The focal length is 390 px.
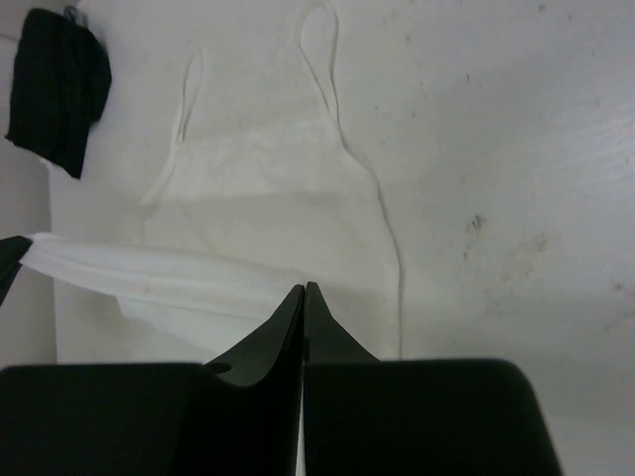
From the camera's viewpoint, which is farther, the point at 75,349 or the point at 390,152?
the point at 75,349

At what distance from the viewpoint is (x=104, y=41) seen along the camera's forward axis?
523mm

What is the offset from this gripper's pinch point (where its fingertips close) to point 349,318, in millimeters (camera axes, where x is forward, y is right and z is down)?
(114, 26, 33)

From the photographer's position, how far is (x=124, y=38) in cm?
48.3

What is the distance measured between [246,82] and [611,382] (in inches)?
12.56

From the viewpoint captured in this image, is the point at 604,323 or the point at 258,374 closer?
the point at 258,374

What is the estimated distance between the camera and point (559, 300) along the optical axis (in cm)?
18.4

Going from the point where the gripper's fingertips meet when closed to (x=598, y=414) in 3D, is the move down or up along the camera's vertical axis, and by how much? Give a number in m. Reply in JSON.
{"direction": "down", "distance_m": 0.059}

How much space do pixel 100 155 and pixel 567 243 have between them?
560 millimetres

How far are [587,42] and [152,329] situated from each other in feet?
1.489

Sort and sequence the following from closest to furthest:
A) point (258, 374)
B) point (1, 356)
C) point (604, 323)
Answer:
point (258, 374)
point (604, 323)
point (1, 356)

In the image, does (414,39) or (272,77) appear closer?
(414,39)

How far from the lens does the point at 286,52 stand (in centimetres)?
30.1

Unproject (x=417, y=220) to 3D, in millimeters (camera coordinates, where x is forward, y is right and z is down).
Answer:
(231, 58, -12)

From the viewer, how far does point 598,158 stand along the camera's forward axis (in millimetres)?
174

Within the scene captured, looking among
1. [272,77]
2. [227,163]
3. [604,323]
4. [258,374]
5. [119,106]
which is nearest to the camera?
[258,374]

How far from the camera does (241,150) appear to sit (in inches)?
13.23

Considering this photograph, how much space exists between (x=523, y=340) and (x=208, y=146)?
0.994ft

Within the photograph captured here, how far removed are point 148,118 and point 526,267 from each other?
0.420m

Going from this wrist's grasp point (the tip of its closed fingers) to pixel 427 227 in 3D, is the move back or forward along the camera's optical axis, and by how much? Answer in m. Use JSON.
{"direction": "forward", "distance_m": 0.078}

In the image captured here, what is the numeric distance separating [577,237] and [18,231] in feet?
2.751

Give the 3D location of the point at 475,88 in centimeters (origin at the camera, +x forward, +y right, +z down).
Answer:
(20.9, 8.4, -8.2)

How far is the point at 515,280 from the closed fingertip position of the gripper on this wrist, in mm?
115

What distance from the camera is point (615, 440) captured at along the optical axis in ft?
0.559

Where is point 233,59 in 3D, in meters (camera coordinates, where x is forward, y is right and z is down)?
(0.343, -0.076, -0.161)

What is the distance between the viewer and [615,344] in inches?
6.70

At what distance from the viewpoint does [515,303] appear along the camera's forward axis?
0.645ft
